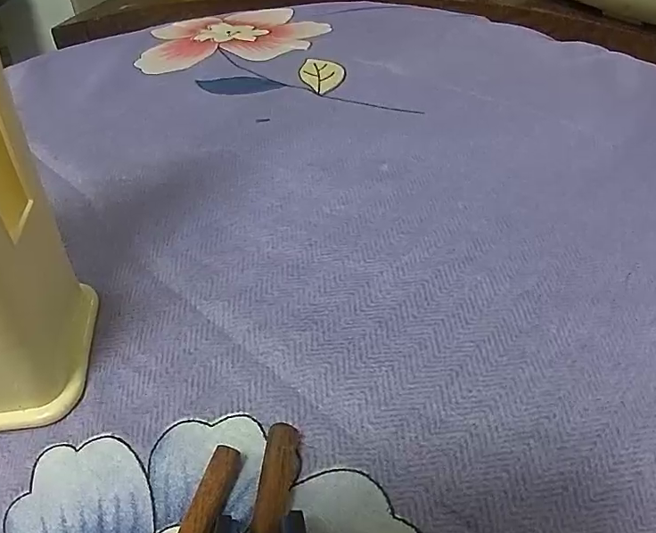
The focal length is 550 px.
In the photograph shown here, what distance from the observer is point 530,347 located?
15.7cm

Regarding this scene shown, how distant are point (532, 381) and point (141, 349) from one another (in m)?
0.121

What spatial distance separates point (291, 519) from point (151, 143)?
0.230 meters

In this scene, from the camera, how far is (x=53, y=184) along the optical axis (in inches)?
10.33

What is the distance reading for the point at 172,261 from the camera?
20.2cm

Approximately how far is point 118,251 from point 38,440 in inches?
3.51

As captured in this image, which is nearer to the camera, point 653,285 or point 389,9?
point 653,285

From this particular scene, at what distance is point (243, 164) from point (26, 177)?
4.77 inches

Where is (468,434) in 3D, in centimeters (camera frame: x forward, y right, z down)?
(13.6, 3.8, 4.3)

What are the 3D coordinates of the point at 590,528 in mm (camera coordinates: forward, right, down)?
(112, 66, 59)

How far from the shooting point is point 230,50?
0.388 metres

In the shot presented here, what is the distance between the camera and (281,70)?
0.349 m

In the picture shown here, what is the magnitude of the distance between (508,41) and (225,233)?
289 mm

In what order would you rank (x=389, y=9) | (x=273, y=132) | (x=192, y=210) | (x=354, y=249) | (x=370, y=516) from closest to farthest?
(x=370, y=516) < (x=354, y=249) < (x=192, y=210) < (x=273, y=132) < (x=389, y=9)

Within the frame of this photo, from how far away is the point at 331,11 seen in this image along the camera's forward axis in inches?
18.38

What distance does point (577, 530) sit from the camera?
112 mm

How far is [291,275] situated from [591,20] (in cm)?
51.7

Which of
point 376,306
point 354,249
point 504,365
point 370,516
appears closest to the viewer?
point 370,516

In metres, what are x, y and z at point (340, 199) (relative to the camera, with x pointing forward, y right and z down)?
(0.224, 0.005, -0.028)

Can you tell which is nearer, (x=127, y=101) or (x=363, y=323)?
(x=363, y=323)

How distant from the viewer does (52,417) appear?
0.481 feet

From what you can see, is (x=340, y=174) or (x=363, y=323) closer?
(x=363, y=323)

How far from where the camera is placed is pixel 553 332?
0.161m
